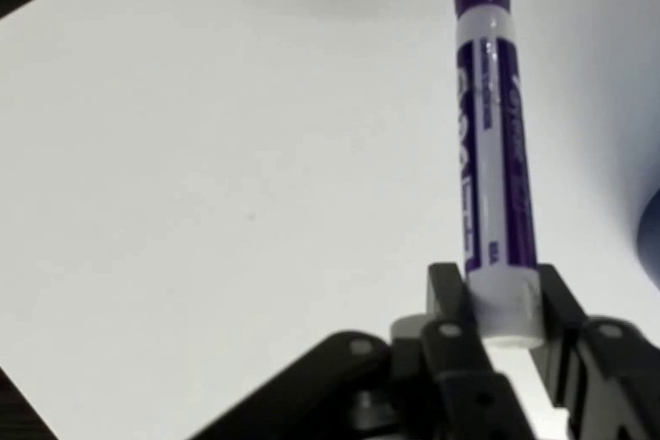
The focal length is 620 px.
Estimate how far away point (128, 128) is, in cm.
23.4
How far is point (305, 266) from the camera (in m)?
0.254
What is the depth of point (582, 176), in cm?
24.6
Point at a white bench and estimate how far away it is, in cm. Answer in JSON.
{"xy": [216, 189], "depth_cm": 24.2}
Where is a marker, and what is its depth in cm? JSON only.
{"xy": [494, 147], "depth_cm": 16.8}
